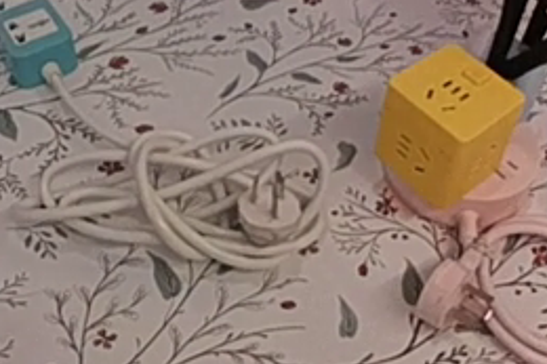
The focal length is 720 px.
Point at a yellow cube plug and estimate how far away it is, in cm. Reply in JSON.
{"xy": [451, 108], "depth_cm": 36.4}
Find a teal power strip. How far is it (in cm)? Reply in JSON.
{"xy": [11, 7], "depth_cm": 54.2}
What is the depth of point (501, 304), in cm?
37.2
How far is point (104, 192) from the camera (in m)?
0.43
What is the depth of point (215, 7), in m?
0.58
